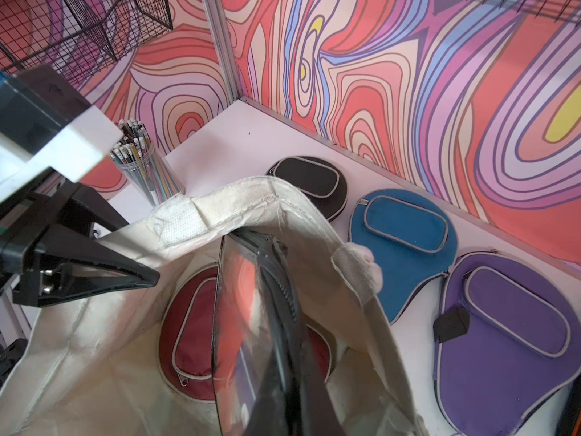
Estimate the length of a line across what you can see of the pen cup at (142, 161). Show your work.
Real size ≈ 7.5 cm
Edge pixels: (123, 174), (156, 153)
Apparent size = √((156 − 123)² + (174 − 153)²) = 39 px
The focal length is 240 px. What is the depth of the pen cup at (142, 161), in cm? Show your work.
Depth = focal length × real size ÷ apparent size = 240 × 7.5 ÷ 39 = 46.2 cm
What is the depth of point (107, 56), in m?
0.52
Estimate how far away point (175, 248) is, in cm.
21.6
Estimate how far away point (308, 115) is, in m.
0.68
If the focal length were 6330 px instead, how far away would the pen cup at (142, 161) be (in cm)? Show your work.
Depth = focal length × real size ÷ apparent size = 6330 × 7.5 ÷ 39 = 1217.3 cm
